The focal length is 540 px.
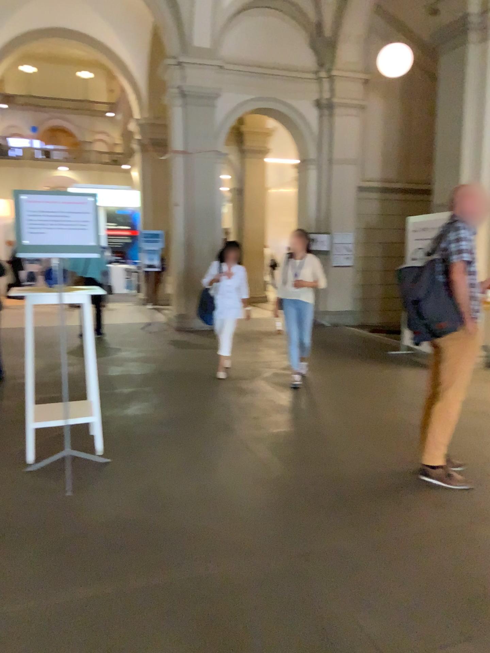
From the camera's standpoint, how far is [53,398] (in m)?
4.51

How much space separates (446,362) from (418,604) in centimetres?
154

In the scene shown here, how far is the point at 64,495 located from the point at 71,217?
1.68 metres

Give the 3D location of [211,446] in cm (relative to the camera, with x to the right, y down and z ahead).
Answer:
(-25, 91, 402)

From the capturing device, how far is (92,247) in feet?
11.1

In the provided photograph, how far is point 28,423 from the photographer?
3.62 metres

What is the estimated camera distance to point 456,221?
3.37m

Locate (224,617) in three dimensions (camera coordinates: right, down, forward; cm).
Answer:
(-9, 118, 217)

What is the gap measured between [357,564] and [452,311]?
61.0 inches

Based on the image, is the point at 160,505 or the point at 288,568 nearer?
the point at 288,568

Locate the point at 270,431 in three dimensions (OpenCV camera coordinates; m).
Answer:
(0.20, 0.86, 4.36)

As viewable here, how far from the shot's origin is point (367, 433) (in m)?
4.28

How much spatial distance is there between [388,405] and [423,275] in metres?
2.10

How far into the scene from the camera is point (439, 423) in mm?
3438

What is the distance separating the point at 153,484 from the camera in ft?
11.1

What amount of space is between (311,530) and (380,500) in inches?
22.5

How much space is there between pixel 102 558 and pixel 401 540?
148 centimetres

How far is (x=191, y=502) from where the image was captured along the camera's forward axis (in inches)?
123

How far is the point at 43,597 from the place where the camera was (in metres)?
2.29
